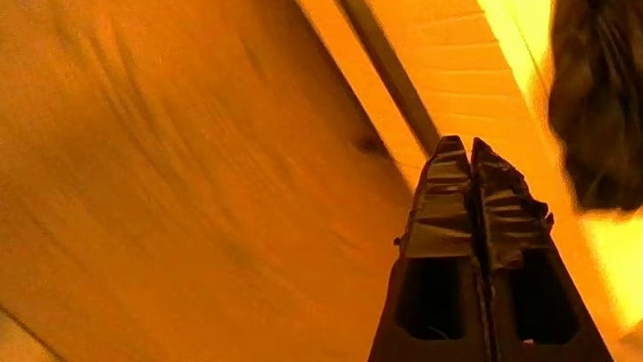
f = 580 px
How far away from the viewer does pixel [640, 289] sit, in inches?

17.6 inches

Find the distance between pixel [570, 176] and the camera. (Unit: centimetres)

39.8 centimetres

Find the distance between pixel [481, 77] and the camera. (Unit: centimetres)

40.4 centimetres

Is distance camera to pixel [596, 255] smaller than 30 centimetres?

No

